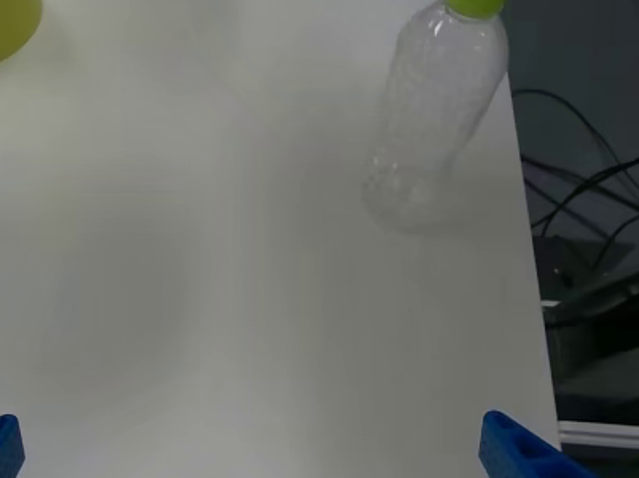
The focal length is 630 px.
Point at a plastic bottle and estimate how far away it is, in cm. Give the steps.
Position in the image: (442, 70)
Opposite edges: (389, 70), (484, 111)
Size in pixels = sqrt((484 - 389)^2 + (111 - 70)^2) = 103 px
Actual size ≈ 6.3 cm
Distance = focal length * actual size / size in pixels = 630 * 6.3 / 103 = 38.5 cm
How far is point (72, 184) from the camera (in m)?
0.50
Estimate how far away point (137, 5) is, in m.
0.60
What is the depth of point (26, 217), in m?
0.48
